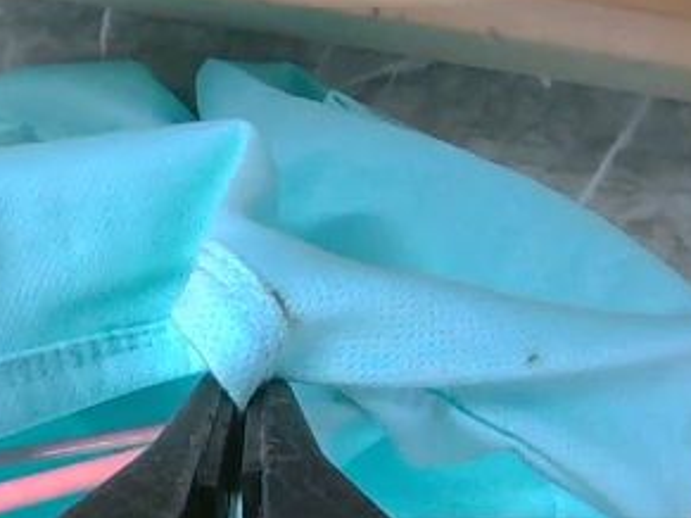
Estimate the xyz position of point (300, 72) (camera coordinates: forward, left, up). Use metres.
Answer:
(0.328, 0.016, 0.065)

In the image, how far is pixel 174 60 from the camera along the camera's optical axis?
343 millimetres

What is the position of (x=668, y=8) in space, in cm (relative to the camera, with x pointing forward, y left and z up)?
(32.7, -10.9, 8.5)

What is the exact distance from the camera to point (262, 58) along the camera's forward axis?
1.121ft

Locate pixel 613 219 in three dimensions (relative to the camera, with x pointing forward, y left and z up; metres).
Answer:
(0.337, -0.094, 0.014)

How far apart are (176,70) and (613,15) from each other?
0.504 feet

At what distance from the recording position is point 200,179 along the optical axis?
0.192 m

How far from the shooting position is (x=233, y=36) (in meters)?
0.341

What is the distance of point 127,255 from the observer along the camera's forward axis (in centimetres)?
18.3

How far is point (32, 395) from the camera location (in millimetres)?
170

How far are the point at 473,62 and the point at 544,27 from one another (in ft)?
0.153

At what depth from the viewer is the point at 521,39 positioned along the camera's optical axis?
0.940 feet

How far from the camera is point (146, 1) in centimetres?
32.1

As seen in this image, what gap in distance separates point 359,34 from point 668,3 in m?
0.107

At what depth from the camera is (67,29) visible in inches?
13.58

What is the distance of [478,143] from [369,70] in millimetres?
47
